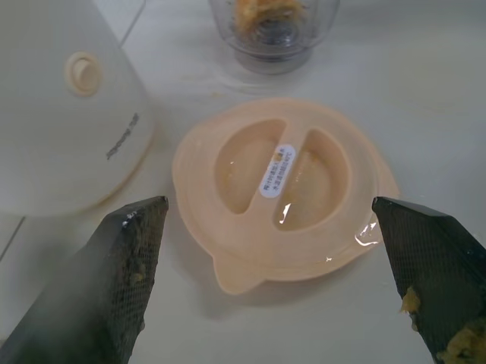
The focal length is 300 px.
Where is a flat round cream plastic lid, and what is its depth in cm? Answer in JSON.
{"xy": [280, 192], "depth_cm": 17.0}
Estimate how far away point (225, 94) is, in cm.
25.7
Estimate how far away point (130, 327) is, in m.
0.068
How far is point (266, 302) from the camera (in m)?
0.165
